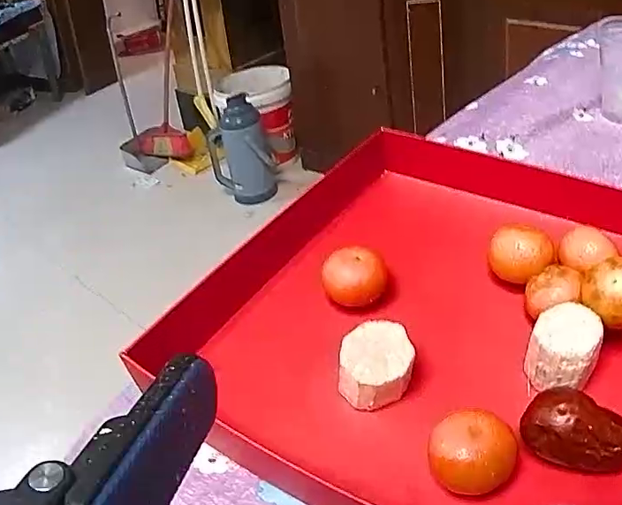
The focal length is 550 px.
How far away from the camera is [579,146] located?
40.5 centimetres

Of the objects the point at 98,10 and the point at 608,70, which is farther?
the point at 98,10

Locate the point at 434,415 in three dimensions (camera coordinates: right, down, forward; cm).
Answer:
(5.1, 7.2, 22.6)

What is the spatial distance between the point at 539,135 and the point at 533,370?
0.895 feet

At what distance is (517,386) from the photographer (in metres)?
0.229

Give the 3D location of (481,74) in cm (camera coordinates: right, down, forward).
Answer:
(51.0, -54.5, 153.4)

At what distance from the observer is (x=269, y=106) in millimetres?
1889

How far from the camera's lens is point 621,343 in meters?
0.234

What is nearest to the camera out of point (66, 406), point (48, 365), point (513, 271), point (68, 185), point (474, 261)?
point (513, 271)

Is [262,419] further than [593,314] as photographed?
Yes

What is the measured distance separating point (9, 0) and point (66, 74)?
91.9 cm

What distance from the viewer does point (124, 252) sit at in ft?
5.998

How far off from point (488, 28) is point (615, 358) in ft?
4.713

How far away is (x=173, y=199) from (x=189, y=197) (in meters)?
0.069

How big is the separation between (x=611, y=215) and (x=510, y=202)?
0.068 m

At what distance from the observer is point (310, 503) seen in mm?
199

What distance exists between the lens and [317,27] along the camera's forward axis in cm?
163.8

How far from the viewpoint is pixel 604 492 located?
18.0 cm

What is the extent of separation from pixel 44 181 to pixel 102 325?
4.097 ft

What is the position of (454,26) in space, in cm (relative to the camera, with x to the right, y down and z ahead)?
(41.1, -67.7, 148.4)

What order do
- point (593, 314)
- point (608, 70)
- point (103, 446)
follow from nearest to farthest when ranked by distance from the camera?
point (103, 446)
point (593, 314)
point (608, 70)

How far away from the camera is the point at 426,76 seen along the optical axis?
62.40 inches

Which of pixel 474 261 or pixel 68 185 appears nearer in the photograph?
pixel 474 261
